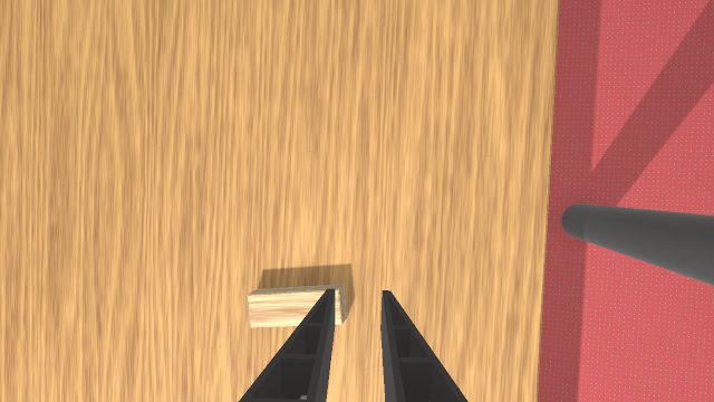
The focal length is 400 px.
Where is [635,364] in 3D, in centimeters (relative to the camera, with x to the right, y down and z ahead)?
(70.1, 41.1, 101.2)

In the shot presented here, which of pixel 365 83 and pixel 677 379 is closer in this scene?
pixel 365 83

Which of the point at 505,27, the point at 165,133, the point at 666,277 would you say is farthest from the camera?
the point at 666,277

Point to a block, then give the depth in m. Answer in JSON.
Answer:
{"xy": [291, 305], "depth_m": 0.403}

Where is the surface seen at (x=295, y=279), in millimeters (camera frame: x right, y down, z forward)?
(-66, 84, 428)

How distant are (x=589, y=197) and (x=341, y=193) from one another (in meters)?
0.859

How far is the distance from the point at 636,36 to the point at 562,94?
0.214 meters

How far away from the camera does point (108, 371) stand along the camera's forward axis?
0.478 meters

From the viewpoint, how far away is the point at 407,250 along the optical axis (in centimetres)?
40.4

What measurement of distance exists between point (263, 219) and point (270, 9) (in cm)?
22.3

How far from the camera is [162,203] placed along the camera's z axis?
0.458 m

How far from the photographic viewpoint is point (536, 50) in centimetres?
37.5

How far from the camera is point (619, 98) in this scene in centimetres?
100.4

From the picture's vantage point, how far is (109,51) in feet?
1.530

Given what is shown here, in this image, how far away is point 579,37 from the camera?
1018 mm

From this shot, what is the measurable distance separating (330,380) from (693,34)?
1160 mm

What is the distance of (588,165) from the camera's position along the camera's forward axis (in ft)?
3.353

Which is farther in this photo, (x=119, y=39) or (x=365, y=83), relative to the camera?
(x=119, y=39)
